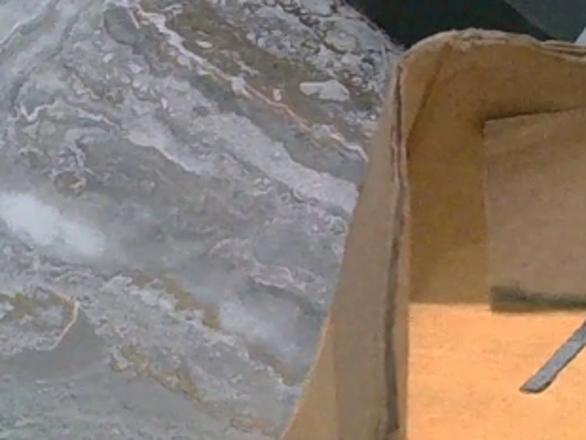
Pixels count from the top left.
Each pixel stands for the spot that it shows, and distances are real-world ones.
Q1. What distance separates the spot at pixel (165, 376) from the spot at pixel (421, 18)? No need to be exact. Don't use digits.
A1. Fourteen centimetres.

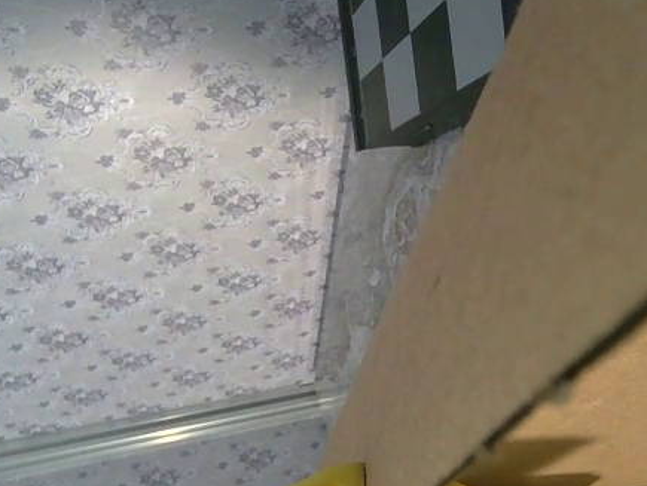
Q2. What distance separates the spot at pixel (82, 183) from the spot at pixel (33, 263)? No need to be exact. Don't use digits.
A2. Eleven centimetres.

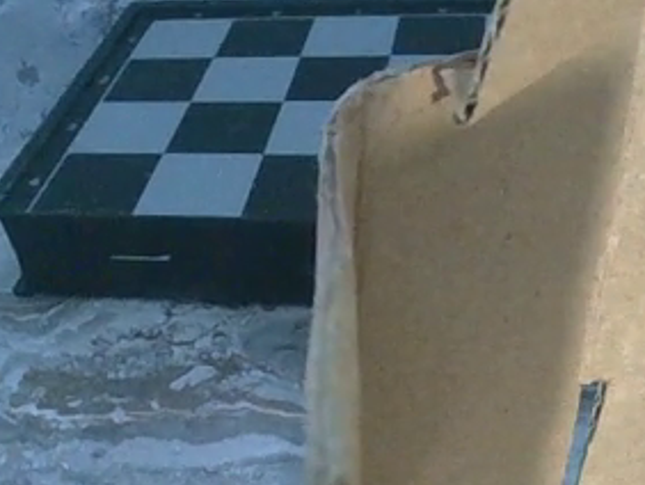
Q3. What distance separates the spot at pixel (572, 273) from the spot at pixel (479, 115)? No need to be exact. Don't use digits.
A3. Three centimetres.

